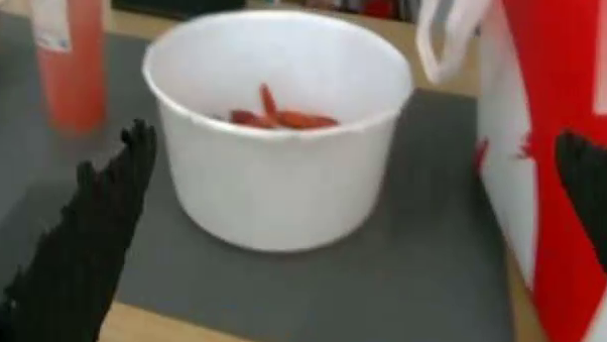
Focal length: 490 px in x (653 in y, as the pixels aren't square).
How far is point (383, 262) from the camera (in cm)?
39.5
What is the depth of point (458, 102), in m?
0.623
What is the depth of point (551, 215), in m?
0.289
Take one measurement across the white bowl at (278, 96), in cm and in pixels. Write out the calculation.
True span ≈ 22.4 cm
Opposite edges: (278, 11), (278, 250)
Span in pixels = 250 − 11 = 239 px
